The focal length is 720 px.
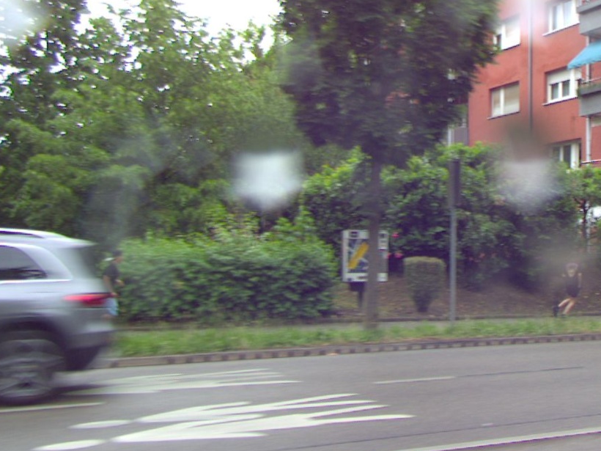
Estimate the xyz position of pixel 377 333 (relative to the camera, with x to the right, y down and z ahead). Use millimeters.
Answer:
(1285, 1727, 11979)

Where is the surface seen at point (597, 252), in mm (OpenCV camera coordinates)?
(8165, 707, 18935)

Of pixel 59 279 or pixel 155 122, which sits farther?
pixel 155 122

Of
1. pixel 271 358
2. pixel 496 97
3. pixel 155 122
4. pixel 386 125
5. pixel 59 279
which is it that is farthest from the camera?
pixel 496 97

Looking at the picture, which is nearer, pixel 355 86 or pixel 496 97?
pixel 355 86

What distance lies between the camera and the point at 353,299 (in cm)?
1531

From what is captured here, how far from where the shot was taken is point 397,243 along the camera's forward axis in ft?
58.4

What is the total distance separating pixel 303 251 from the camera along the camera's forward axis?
14.8 meters

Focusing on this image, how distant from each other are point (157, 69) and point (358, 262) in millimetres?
14549

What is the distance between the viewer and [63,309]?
7542mm

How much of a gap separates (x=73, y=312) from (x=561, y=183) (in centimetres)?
1330

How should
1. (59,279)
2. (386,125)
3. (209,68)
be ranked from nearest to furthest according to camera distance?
(59,279) < (386,125) < (209,68)

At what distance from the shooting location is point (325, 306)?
1519 centimetres

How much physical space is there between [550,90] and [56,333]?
24857 millimetres

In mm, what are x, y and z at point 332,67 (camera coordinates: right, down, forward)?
(537, -2441, 11671)

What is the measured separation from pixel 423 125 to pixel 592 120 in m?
16.1

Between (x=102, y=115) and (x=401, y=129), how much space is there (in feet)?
46.6

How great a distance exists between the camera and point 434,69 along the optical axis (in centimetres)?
1198

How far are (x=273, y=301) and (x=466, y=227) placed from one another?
5357 millimetres

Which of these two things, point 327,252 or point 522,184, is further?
point 522,184

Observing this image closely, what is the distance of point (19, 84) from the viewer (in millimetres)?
32418

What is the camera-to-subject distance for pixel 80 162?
2524cm

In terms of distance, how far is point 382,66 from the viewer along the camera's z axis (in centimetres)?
1109
